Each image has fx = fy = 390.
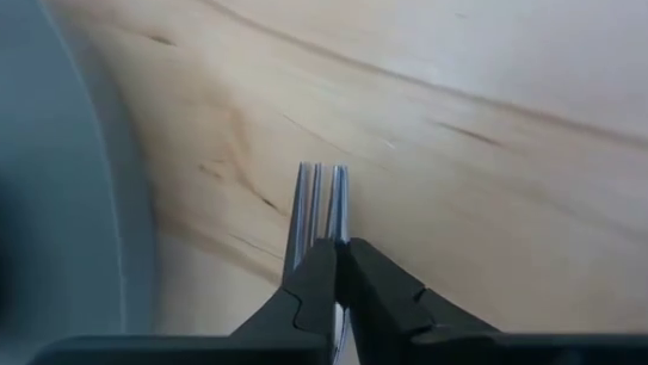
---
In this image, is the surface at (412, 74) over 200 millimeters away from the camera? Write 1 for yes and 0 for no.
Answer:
0
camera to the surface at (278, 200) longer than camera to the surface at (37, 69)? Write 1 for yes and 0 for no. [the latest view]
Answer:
0
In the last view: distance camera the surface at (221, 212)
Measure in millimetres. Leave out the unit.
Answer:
120
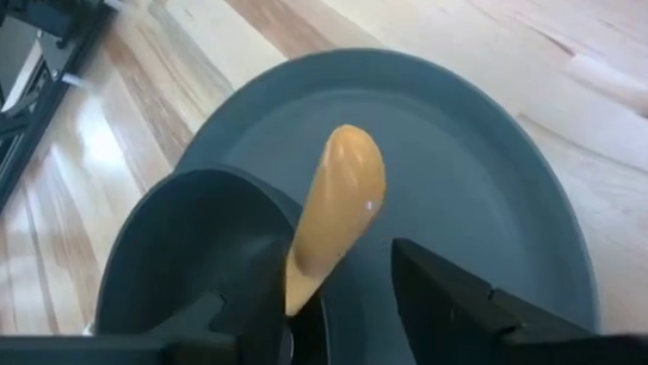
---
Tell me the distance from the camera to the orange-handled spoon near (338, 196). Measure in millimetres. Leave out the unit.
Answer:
76
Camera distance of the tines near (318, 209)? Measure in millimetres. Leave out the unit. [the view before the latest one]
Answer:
109
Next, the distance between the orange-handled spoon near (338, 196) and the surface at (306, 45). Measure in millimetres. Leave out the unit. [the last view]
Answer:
212
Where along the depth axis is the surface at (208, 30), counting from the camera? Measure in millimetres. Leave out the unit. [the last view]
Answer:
329
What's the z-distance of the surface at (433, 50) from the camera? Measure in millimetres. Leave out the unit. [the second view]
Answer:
213
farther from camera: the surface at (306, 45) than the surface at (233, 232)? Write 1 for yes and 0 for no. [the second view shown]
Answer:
1
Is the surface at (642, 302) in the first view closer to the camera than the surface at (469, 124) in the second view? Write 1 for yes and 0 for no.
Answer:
1
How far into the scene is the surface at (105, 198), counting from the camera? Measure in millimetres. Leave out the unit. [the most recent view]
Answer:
371
